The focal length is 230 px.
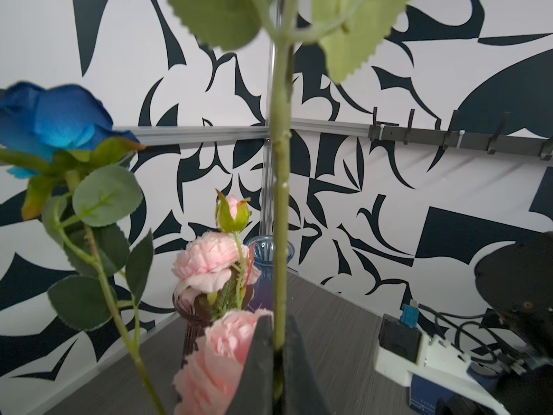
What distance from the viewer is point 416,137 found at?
52.3 centimetres

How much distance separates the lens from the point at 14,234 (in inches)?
13.31

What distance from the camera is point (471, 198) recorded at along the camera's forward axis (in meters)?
0.52

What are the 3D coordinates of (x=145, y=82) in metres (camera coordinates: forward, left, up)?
(0.423, 0.244, 0.218)

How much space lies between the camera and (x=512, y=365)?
0.637 feet

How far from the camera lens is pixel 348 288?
2.450 ft

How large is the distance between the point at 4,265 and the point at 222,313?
37.9 centimetres

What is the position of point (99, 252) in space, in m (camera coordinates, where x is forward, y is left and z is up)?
(0.140, 0.107, -0.025)

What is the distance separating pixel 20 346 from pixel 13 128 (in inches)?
17.53

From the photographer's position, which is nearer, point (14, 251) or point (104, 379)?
point (14, 251)

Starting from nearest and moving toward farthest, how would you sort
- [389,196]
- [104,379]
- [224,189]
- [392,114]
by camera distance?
[104,379]
[392,114]
[389,196]
[224,189]

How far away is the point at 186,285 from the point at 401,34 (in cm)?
64.6

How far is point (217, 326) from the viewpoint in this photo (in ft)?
0.45

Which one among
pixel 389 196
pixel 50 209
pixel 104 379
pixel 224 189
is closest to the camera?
pixel 50 209

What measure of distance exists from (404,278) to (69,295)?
2.308 feet

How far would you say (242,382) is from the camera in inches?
2.49

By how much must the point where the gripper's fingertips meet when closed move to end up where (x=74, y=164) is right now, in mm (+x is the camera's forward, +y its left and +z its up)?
(38, 117, 71)

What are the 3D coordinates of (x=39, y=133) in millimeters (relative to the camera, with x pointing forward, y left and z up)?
(120, 125, 36)

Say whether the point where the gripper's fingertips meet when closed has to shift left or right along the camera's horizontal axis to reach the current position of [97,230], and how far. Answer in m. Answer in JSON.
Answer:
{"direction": "left", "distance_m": 0.107}

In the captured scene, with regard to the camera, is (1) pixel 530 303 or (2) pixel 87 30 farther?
(2) pixel 87 30

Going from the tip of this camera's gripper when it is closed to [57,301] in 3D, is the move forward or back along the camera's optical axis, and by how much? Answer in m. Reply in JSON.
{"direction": "forward", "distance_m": 0.047}

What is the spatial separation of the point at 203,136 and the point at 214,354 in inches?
18.75

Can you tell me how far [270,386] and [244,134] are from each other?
62.8 cm

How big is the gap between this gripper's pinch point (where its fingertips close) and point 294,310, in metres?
0.58

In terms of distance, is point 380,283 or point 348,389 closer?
point 348,389

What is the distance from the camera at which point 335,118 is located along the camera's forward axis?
643 millimetres

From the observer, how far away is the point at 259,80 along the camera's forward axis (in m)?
0.67
